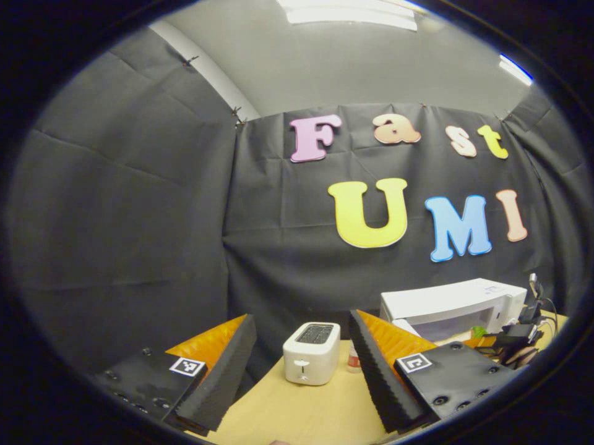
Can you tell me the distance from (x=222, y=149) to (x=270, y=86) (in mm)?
1833

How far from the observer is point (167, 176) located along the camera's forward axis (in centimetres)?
61.8

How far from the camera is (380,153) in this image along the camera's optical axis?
864 millimetres

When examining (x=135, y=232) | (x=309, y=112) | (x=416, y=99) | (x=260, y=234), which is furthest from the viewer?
(x=416, y=99)

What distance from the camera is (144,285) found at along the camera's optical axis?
1.507ft

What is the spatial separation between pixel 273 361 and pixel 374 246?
0.815 metres

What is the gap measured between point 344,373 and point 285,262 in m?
0.557

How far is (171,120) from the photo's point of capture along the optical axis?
1.990 ft

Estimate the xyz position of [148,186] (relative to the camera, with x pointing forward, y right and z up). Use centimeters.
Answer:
(53.1, -51.3, 14.5)

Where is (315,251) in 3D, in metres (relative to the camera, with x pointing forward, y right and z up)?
(0.804, 0.075, -0.135)

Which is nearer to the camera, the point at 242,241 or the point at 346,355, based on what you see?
the point at 346,355

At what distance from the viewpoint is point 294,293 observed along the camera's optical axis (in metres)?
0.781

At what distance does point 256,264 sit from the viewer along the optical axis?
85.0 centimetres

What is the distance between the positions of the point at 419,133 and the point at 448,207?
48.8 cm

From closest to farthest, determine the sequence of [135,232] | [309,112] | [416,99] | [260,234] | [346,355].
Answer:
[135,232] → [346,355] → [260,234] → [309,112] → [416,99]

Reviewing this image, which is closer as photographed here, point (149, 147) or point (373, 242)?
point (149, 147)

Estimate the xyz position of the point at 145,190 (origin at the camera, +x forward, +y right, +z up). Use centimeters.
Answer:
(52.1, -51.4, 12.6)

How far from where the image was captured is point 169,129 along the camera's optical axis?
0.605m

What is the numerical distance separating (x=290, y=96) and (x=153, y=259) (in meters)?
2.624

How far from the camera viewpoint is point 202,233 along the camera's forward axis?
76.3 centimetres

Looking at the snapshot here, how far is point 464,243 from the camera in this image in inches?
25.16

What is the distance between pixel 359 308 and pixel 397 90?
2627 millimetres

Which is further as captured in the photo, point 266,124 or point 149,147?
point 266,124
